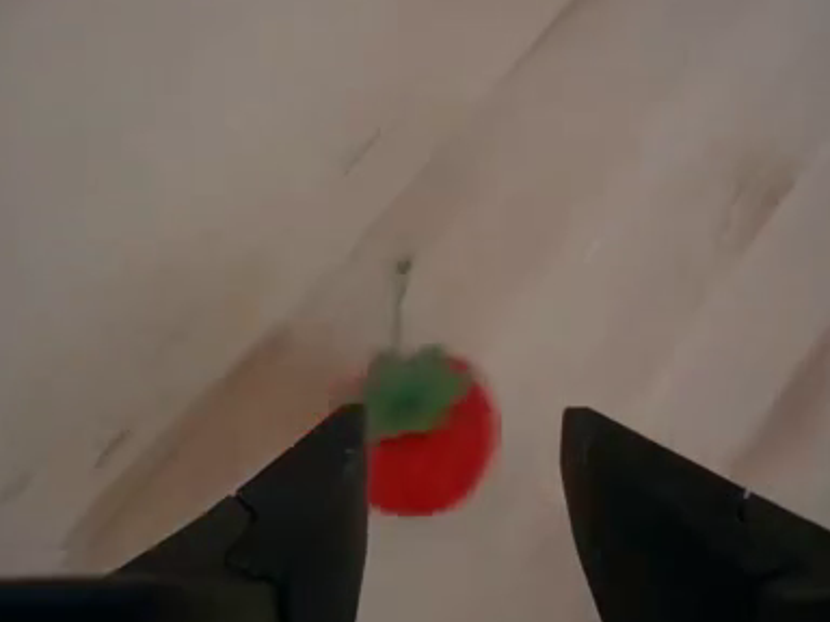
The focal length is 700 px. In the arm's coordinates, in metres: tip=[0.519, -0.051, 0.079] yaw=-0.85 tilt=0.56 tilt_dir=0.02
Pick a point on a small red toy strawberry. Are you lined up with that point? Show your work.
Small red toy strawberry: pixel (429, 404)
Going straight down, the gripper lands at: (332, 417)
Offset right in the picture ≈ 0.014 m
Offset up in the picture ≈ 0.004 m
Picture right, in the arm's axes = (cos(yaw), sin(yaw)) = (cos(-0.85), sin(-0.85)) = (0.660, -0.751)
Picture up, in the arm's axes = (-sin(yaw), cos(yaw)) = (0.751, 0.660)
Move = offset right × picture right + offset up × picture up = 0.014 × (0.660, -0.751) + 0.004 × (0.751, 0.660) = (0.012, -0.008) m
New position = tip + move = (0.519, -0.051) + (0.012, -0.008) = (0.531, -0.059) m
Distance to move = √(0.012² + (-0.008)²) = 0.014 m
Lined up (within 0.02 m)? 0.014 < 0.02, so yes
